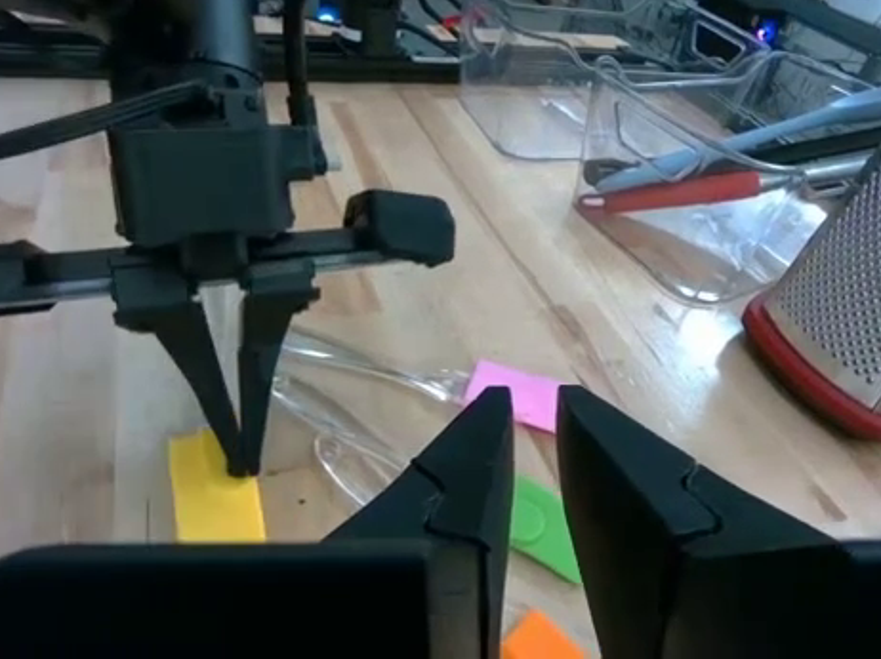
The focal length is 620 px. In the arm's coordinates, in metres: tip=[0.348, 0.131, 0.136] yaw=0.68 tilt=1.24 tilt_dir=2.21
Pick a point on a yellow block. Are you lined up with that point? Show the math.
Yellow block: pixel (218, 507)
Where the gripper would land if lowered vertically: below the image
Gap right in the image ~ -0.102 m
Gap up in the image ~ 0.067 m
Image right, in the arm's axes = (cos(yaw), sin(yaw)) = (cos(0.68), sin(0.68)) = (0.778, 0.629)
Image up, in the arm's axes = (-sin(yaw), cos(yaw)) = (-0.629, 0.778)
Move = gap right * image right + gap up * image up = -0.102 * (0.778, 0.629) + 0.067 * (-0.629, 0.778) = (-0.121, -0.012) m
New position = tip + move = (0.348, 0.131) + (-0.121, -0.012) = (0.227, 0.119) m
Length of the move = sqrt((-0.121)**2 + (-0.012)**2) = 0.122 m
Lined up (within 0.02 m)? 0.122 >= 0.02, so no
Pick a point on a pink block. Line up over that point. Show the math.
Pink block: pixel (532, 389)
Where the gripper would land if lowered vertically: below the image
Gap right in the image ~ 0.028 m
Gap up in the image ~ 0.151 m
Image right, in the arm's axes = (cos(yaw), sin(yaw)) = (cos(0.68), sin(0.68)) = (0.778, 0.629)
Image up, in the arm's axes = (-sin(yaw), cos(yaw)) = (-0.629, 0.778)
Move = gap right * image right + gap up * image up = 0.028 * (0.778, 0.629) + 0.151 * (-0.629, 0.778) = (-0.073, 0.135) m
New position = tip + move = (0.348, 0.131) + (-0.073, 0.135) = (0.275, 0.266) m
Length of the move = sqrt((-0.073)**2 + 0.135**2) = 0.153 m
Lined up to begin with (within 0.02 m)? 0.153 >= 0.02, so no
